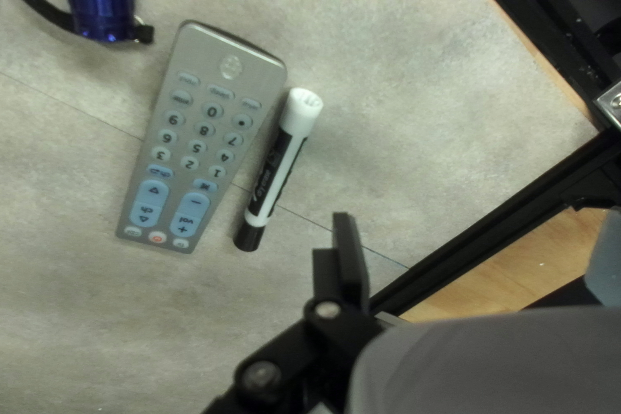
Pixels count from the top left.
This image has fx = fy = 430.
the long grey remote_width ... 4.7 cm
